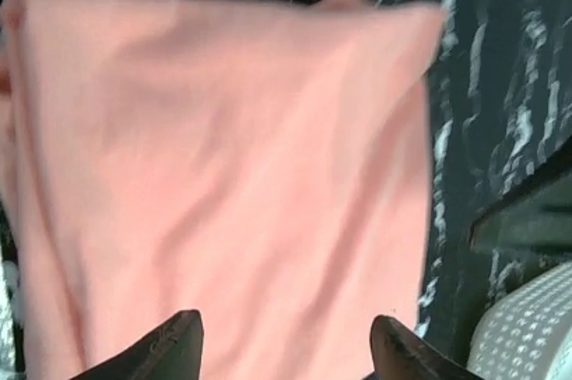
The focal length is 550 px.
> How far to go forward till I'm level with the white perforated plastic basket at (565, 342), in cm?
15.8 centimeters
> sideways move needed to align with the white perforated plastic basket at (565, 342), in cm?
right 22.8 centimeters
